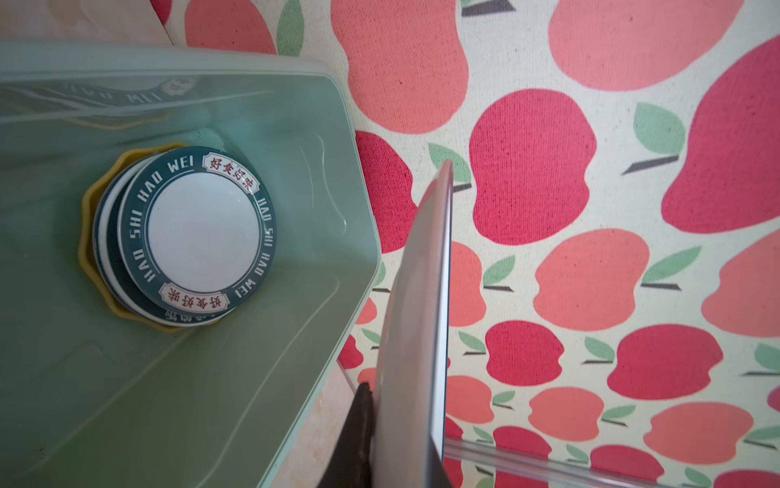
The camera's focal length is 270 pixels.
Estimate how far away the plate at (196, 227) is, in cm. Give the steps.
True size ≈ 17.4 cm
Edges: (187, 314), (206, 147)
Size in the image = sqrt((206 - 187)^2 + (314 - 147)^2) = 168 px
Distance = focal length * true size / size in the image = 270 * 17.4 / 168 = 28.0 cm
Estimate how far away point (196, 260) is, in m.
0.300
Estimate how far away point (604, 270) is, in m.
0.373
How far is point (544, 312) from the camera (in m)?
0.440
